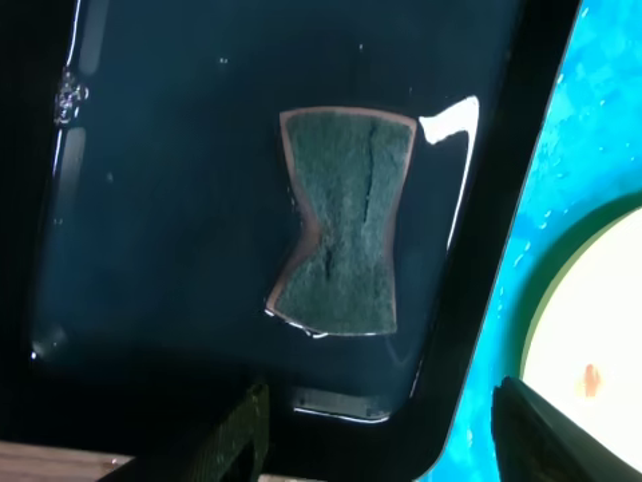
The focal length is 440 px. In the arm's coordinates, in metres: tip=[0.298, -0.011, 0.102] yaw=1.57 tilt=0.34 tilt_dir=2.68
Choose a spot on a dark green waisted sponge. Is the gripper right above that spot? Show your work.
Dark green waisted sponge: pixel (341, 220)
Going straight down, the gripper lands at: (349, 289)
Gap right in the image ≈ -0.003 m
Gap up in the image ≈ 0.029 m
Image right, in the arm's axes = (cos(yaw), sin(yaw)) = (cos(1.57), sin(1.57)) = (0.001, 1.000)
Image up, in the arm's axes = (-sin(yaw), cos(yaw)) = (-1.000, 0.001)
Move = gap right · image right + gap up · image up = -0.003 · (0.001, 1.000) + 0.029 · (-1.000, 0.001) = (-0.029, -0.003) m
New position = tip + move = (0.298, -0.011) + (-0.029, -0.003) = (0.269, -0.014) m
Length of the move = √((-0.029)² + (-0.003)²) = 0.029 m
Lined up (within 0.02 m)? 0.029 ≥ 0.02, so no
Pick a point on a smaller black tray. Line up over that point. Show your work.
Smaller black tray: pixel (154, 159)
Going straight down, the gripper lands at: (349, 289)
Gap right in the image ≈ -0.079 m
Gap up in the image ≈ 0.053 m
Image right, in the arm's axes = (cos(yaw), sin(yaw)) = (cos(1.57), sin(1.57)) = (0.001, 1.000)
Image up, in the arm's axes = (-sin(yaw), cos(yaw)) = (-1.000, 0.001)
Move = gap right · image right + gap up · image up = -0.079 · (0.001, 1.000) + 0.053 · (-1.000, 0.001) = (-0.053, -0.079) m
New position = tip + move = (0.298, -0.011) + (-0.053, -0.079) = (0.245, -0.090) m
Length of the move = √((-0.053)² + (-0.079)²) = 0.095 m
Already lined up (within 0.02 m)? 0.095 ≥ 0.02, so no
